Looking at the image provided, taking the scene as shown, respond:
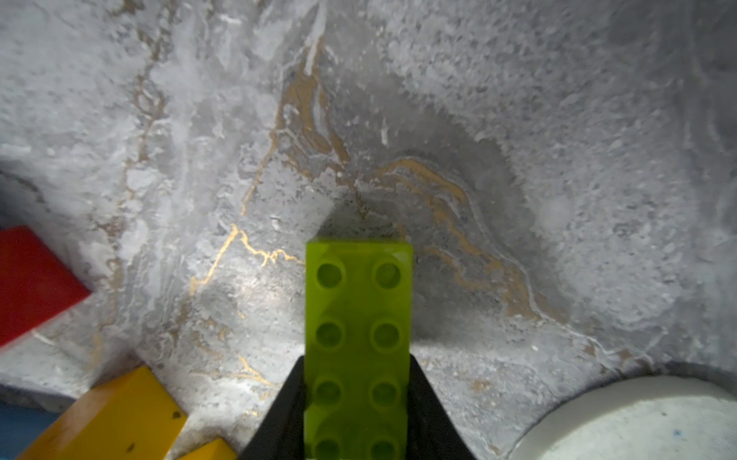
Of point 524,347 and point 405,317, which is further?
point 524,347

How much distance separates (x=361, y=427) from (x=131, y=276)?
98 millimetres

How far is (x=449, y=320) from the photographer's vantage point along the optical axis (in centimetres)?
10.5

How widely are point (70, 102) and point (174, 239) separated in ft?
0.164

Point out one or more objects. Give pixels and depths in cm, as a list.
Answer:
- lime-green brick [357,302]: 7.5 cm
- table [518,120]: 8.4 cm

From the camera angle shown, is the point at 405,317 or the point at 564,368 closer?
the point at 405,317

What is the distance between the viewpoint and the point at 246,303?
10.3 centimetres

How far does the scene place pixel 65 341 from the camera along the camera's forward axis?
107 millimetres

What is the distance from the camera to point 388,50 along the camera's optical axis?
7.9cm

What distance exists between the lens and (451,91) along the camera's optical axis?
0.082 meters

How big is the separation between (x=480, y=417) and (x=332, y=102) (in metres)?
0.141

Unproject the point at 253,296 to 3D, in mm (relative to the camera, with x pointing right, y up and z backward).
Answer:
(-41, -26, -102)

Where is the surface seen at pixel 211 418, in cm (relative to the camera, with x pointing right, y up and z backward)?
(-6.7, -8.3, -11.9)

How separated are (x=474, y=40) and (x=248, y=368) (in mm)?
141

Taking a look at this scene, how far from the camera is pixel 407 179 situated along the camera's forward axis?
89 millimetres

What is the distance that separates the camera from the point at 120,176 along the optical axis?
0.089 metres

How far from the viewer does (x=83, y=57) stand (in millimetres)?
79

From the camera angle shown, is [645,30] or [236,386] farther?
[236,386]
